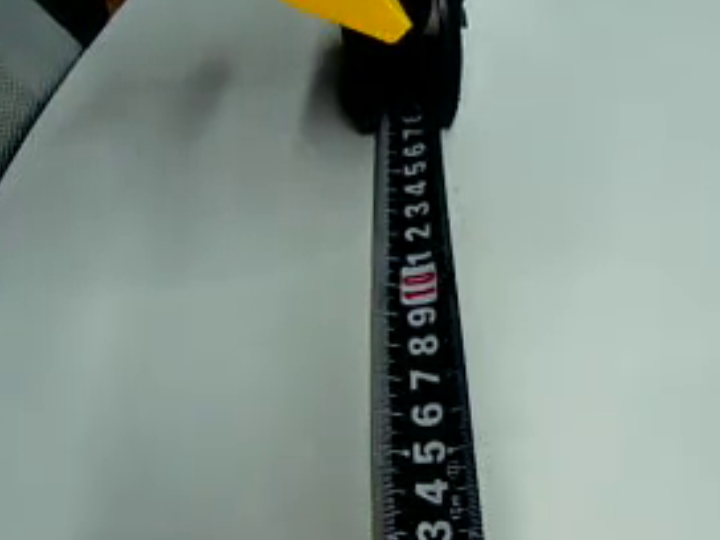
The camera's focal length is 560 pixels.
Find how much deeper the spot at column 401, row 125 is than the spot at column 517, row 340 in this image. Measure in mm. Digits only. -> 39
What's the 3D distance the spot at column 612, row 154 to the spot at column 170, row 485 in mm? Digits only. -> 193
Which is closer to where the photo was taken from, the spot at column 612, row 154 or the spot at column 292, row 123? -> spot at column 612, row 154
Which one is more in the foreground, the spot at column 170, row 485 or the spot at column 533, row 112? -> spot at column 170, row 485
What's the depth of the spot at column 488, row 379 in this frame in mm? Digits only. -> 152
